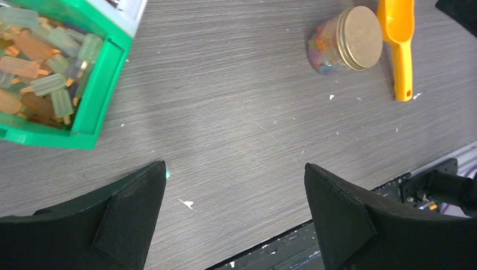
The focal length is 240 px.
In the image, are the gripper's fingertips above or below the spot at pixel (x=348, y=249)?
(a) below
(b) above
b
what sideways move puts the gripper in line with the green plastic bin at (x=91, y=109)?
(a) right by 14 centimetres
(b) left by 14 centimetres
b
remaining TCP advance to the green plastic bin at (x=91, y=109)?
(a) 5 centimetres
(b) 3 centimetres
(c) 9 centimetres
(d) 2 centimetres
c
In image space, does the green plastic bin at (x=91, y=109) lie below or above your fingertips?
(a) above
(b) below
a
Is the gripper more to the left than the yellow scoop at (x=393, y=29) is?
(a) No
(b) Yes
b
